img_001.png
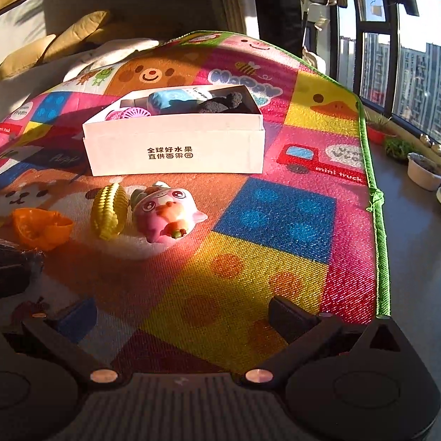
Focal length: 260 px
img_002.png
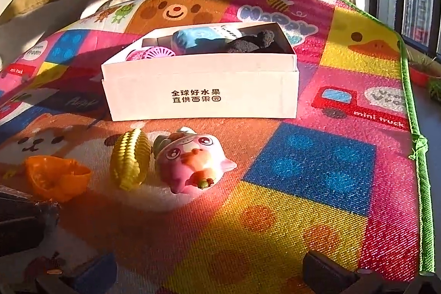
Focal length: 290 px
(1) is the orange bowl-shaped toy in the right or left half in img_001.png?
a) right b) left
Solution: b) left
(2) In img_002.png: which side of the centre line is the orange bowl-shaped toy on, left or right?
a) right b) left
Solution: b) left
